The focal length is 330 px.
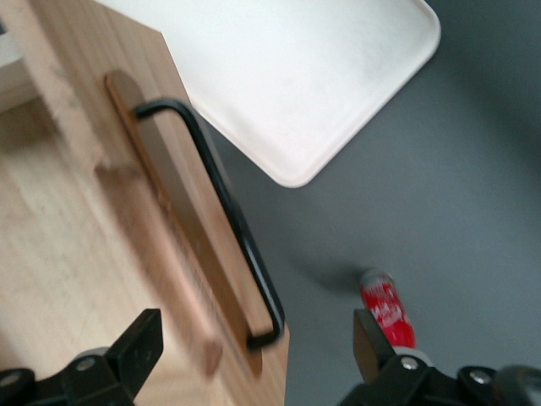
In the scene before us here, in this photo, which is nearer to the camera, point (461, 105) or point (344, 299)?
point (461, 105)

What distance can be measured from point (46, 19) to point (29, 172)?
0.186 m

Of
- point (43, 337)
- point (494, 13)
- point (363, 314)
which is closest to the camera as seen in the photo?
point (363, 314)

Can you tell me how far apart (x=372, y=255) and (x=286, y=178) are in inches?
6.78

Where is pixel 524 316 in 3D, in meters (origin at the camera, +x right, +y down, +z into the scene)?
(0.373, 0.169, 0.481)

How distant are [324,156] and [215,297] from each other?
11.67 inches

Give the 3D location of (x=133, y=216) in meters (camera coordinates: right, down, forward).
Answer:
(-0.065, 0.006, 0.149)

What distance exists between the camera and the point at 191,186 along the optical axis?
0.204m

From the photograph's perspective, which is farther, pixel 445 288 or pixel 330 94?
pixel 445 288

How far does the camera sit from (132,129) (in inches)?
6.30

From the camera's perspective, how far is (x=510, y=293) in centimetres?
47.2

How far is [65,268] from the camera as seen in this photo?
295 millimetres

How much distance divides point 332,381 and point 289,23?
1.847ft

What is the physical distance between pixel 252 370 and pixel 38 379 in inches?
11.41

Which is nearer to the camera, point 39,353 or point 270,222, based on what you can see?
point 39,353

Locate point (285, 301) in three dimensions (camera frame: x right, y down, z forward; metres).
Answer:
(0.017, 0.158, 0.523)

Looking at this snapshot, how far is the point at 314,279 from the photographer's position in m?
0.503

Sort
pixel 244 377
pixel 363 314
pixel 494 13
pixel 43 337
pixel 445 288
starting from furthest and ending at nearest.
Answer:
pixel 445 288 > pixel 494 13 > pixel 43 337 > pixel 244 377 > pixel 363 314

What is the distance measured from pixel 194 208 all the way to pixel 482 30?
38.8 centimetres

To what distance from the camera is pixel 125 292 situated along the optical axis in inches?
11.59

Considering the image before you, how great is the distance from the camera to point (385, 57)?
388mm

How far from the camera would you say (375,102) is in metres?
0.405

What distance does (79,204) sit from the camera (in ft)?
0.894
